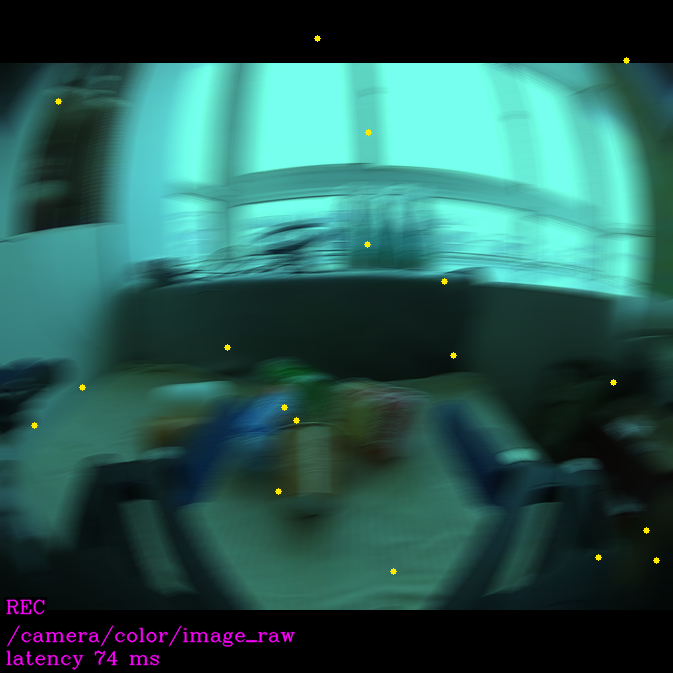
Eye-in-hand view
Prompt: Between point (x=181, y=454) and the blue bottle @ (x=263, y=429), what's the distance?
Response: About 0.226 metres.

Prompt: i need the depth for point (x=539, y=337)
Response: About 0.470 metres.

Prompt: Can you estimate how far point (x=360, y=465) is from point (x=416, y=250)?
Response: About 0.523 metres.

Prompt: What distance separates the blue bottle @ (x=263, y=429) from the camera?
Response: About 0.275 metres.

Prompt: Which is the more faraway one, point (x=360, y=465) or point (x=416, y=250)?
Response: Point (x=416, y=250).

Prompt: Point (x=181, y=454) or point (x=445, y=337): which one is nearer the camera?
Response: Point (x=181, y=454).

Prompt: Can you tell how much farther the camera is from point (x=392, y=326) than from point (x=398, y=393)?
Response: About 0.198 metres.

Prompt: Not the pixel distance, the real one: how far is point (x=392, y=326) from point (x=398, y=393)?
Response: About 0.216 metres.

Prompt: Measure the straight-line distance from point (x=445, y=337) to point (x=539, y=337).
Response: About 0.257 metres.

